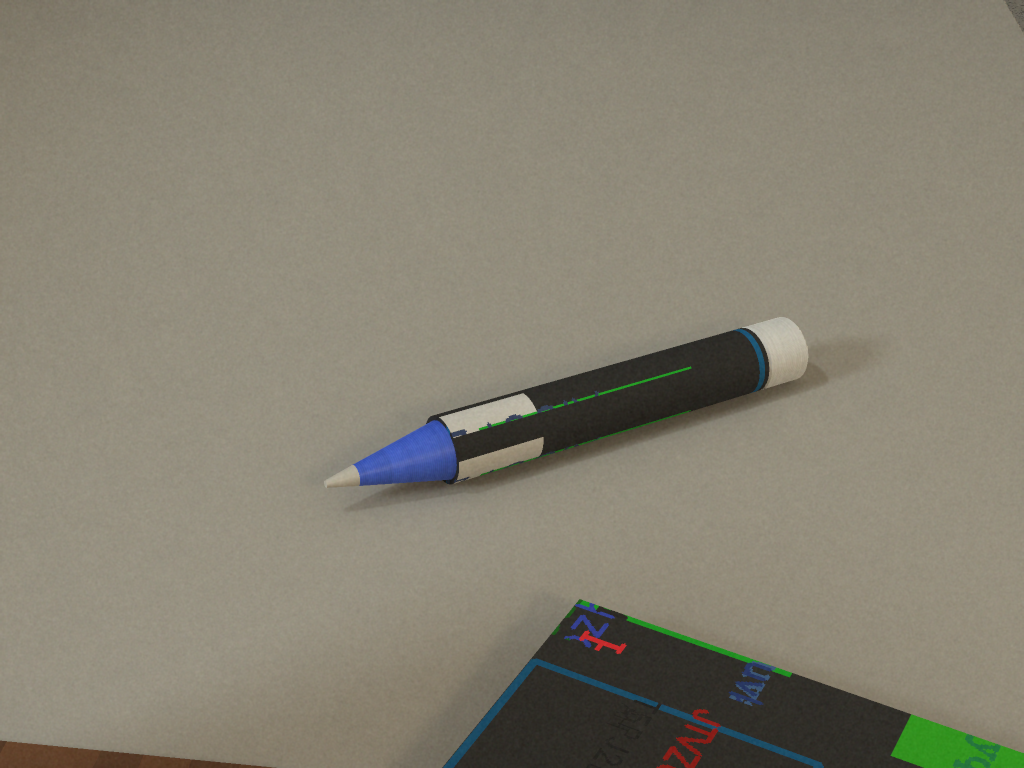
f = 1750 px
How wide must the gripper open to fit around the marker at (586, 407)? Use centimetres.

~1.8 centimetres

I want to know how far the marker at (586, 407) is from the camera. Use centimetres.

~45.2 centimetres

